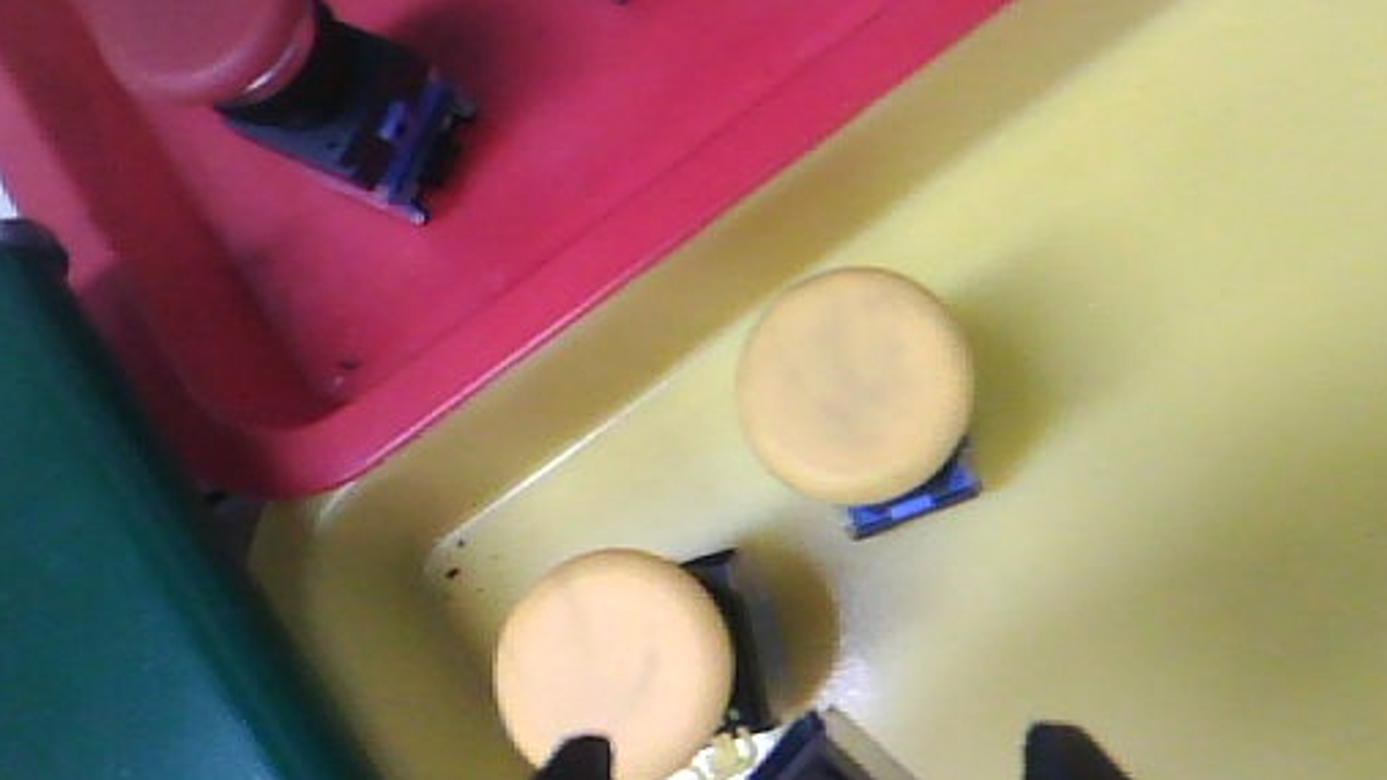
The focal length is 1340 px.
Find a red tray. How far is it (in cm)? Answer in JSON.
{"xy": [294, 329], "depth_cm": 30.9}
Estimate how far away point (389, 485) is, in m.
0.278
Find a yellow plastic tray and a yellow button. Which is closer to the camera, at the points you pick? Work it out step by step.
Yellow plastic tray: pixel (1303, 212), depth ≈ 28.3 cm
Yellow button: pixel (854, 384), depth ≈ 21.4 cm
Depths: 21.4 < 28.3
Closer: yellow button
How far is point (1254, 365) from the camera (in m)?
0.281
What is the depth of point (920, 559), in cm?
28.5
